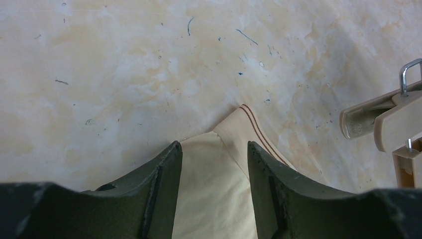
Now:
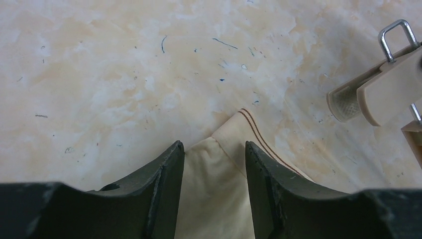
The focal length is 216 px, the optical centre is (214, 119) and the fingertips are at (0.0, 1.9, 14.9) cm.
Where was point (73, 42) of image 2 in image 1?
[98, 5]
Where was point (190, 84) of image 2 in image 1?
[212, 73]
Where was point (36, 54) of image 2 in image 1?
[56, 11]
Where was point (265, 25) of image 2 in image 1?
[285, 25]
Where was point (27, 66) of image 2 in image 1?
[46, 23]
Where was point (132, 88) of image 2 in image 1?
[155, 68]
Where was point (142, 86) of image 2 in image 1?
[165, 67]
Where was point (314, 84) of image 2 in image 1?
[317, 91]
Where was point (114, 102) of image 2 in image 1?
[137, 79]
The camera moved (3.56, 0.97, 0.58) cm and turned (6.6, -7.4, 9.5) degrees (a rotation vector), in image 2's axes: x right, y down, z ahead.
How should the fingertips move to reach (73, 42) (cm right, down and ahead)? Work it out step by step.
Same point in image 1: (98, 5)
Lens distortion: small
With the camera's turn undone = (98, 5) rotated by (-6.6, 7.4, -9.5) degrees = (123, 57)
Shift in x = 123 - 73 = 50 px
Pixels from centre = 123 - 214 = -91 px
Depth = (focal length · move right - pixels from centre · move ahead) / shift = (216 · 3.56 - (-91) · 0.58) / 50 = (768.96 - (-52.78)) / 50 = 821.74 / 50 = 16.4 cm
Right of the camera ≈ -10.9 cm
Down from the camera ≈ -5.9 cm
From the fingertips = (right, down, depth) - fingertips = (-10.9, -5.9, 16.4) - (0.0, 1.9, 14.9) = (-10.9, -7.8, 1.5) cm
Between the fingers? no
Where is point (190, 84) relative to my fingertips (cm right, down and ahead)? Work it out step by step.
Same point in image 1: (212, 73)
Lens distortion: small
With the camera's turn undone = (212, 73) rotated by (-6.6, 7.4, -9.5) degrees = (234, 97)
Shift in x = 234 - 190 = 44 px
Pixels from centre = 234 - 214 = 20 px
Depth = (focal length · move right - pixels from centre · move ahead) / shift = (216 · 3.56 - 20 · 0.58) / 44 = (768.96 - 11.6) / 44 = 757.36 / 44 = 17.2 cm
Right of the camera = (x - centre x) · depth / focal length = (190 - 214) · 17.2 / 216 = -1.9 cm
Down from the camera = (y - centre y) · depth / focal length = (84 - 119) · 17.2 / 216 = -2.8 cm
From the fingertips = (right, down, depth) - fingertips = (-1.9, -2.8, 17.2) - (0.0, 1.9, 14.9) = (-1.9, -4.7, 2.3) cm
Between the fingers? no
